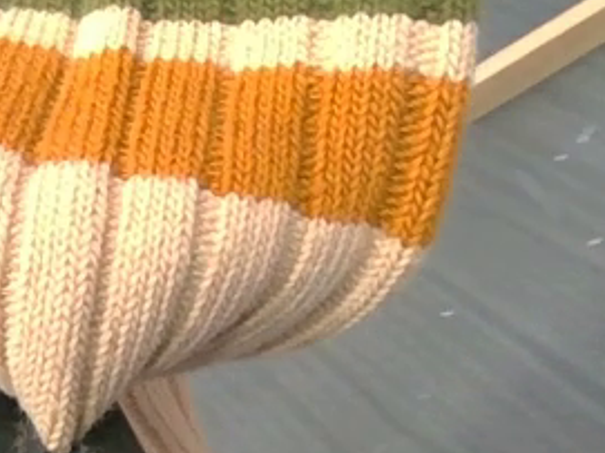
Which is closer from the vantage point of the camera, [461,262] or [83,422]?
[83,422]

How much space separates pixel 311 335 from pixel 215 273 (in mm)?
17

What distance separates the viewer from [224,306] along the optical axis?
10.4cm

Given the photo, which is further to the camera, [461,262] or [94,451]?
[461,262]

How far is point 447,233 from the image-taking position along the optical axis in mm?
522

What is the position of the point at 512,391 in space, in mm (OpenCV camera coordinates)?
(89, 74, 456)

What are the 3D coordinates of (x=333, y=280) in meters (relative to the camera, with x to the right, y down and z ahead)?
(0.003, 0.006, 0.110)

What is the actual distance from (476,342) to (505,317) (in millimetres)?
18

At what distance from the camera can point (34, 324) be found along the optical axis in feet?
0.321

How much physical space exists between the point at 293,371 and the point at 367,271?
393mm

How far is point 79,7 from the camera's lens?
109 millimetres

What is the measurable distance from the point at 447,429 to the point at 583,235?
11.5cm

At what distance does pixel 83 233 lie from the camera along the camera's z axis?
0.323ft

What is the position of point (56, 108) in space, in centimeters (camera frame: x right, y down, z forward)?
(-2.7, -1.3, 10.5)

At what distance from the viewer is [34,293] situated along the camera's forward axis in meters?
0.098

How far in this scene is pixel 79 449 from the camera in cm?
10.4

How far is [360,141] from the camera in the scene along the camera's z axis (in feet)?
0.350

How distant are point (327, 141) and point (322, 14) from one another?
0.045 ft

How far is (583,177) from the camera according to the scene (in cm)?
51.6

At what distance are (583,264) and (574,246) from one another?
0.037 feet
